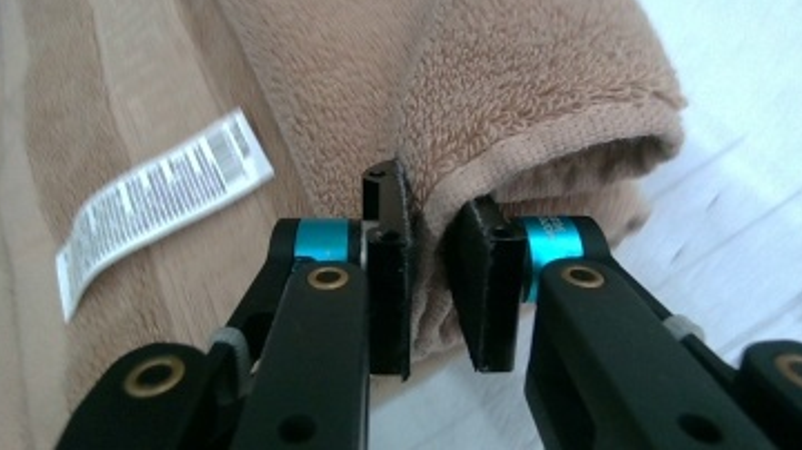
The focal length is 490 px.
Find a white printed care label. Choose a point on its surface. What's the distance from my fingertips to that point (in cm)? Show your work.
Where the fingertips would meet: pixel (411, 210), depth ≈ 11.2 cm
White printed care label: pixel (172, 190), depth ≈ 17.3 cm
Ahead = object depth - fingertip depth = 17.3 - 11.2 = 6.1 cm
Right of the fingertips ≈ -8.1 cm
Down from the fingertips ≈ -0.4 cm
Distance = √(ahead² + right² + down²) = √(6.1² + (-8.1)² + (-0.4)²) = 10.1 cm
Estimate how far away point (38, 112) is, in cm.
23.2
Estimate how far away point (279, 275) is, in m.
0.08
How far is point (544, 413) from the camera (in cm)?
7.0
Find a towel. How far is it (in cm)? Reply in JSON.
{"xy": [437, 43], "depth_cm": 10.9}
